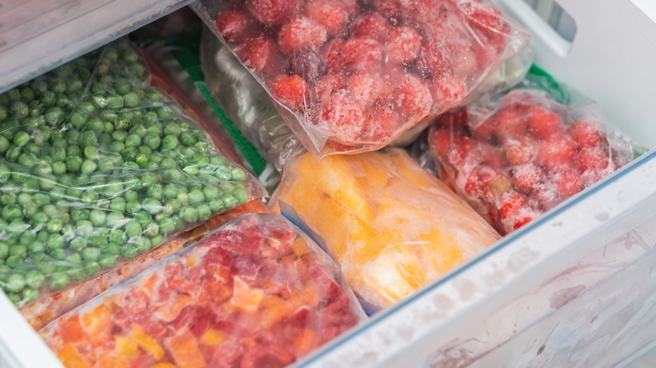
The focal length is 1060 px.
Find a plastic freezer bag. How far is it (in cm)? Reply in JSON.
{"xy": [126, 269], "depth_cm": 57.8}
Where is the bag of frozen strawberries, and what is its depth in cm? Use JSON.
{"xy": [526, 150], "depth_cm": 64.7}
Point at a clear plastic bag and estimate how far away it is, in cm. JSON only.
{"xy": [383, 221], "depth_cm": 61.4}
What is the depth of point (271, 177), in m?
0.69
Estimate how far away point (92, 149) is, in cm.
58.8
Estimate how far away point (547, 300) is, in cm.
53.6
